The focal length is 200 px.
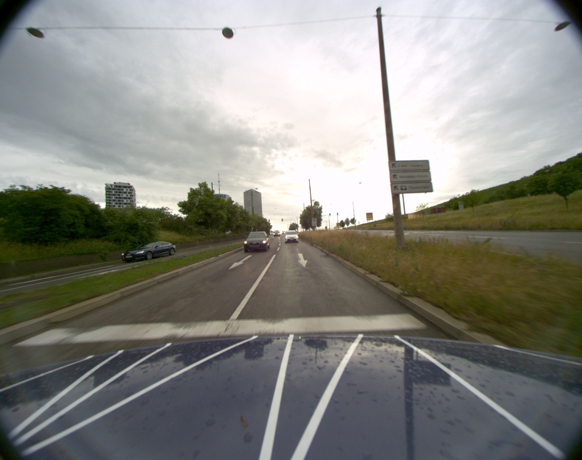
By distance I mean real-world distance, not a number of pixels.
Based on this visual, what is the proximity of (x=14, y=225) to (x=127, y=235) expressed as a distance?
6257 mm

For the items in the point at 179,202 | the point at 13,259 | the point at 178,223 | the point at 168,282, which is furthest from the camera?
the point at 179,202

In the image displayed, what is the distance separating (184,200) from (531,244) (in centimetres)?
4066

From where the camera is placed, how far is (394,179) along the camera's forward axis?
9166mm

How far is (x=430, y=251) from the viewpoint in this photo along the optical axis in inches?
301

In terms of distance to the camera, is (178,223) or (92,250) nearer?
(92,250)

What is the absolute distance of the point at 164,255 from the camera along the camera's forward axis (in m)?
17.3

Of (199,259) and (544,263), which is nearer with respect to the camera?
(544,263)

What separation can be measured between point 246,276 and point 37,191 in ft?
56.4

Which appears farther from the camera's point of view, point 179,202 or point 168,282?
point 179,202

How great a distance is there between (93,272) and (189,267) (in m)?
7.44

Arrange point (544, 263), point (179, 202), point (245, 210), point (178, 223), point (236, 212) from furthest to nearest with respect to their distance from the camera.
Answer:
point (245, 210)
point (236, 212)
point (179, 202)
point (178, 223)
point (544, 263)

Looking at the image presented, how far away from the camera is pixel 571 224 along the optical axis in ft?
52.4

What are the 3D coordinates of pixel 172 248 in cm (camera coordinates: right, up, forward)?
(-1083, -147, 1843)

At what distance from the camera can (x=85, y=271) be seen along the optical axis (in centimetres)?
1294

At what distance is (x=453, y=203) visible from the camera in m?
76.7

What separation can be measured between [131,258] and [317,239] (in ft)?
52.4

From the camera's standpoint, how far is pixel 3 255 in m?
11.3

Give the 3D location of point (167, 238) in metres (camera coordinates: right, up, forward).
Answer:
(-14.76, -0.73, 24.13)

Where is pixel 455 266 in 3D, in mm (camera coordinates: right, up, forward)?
(4461, -922, 5573)

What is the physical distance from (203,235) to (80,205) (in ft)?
67.4

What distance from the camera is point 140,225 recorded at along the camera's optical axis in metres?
18.5

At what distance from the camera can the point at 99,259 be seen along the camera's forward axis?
50.0ft
